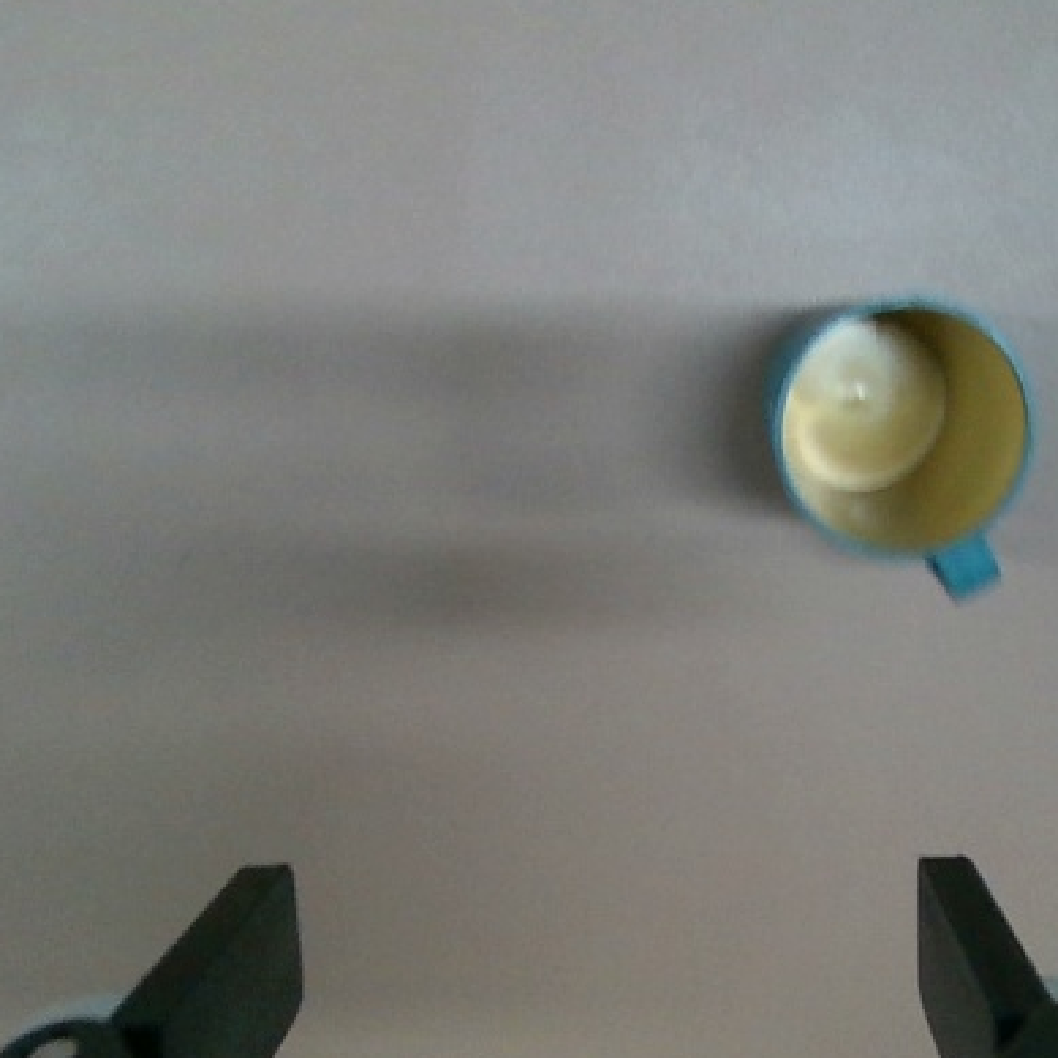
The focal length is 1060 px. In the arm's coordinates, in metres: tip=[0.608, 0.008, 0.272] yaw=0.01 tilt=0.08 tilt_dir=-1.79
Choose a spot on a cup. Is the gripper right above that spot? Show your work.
Cup: at (896, 398)
Where the gripper would land: (659, 515)
Error right in the picture ≈ 0.093 m
Error up in the picture ≈ 0.046 m
Picture right, in the arm's axes = (cos(yaw), sin(yaw)) = (cos(0.01), sin(0.01)) = (1.000, 0.010)
Picture up, in the arm's axes = (-sin(yaw), cos(yaw)) = (-0.010, 1.000)
Move = error right * picture right + error up * picture up = 0.093 * (1.000, 0.010) + 0.046 * (-0.010, 1.000) = (0.093, 0.047) m
Target = tip + move = (0.608, 0.008) + (0.093, 0.047) = (0.701, 0.055) m
Distance to move = sqrt(0.093^2 + 0.047^2) = 0.104 m
Lined up (within 0.02 m)? 0.104 >= 0.02, so no
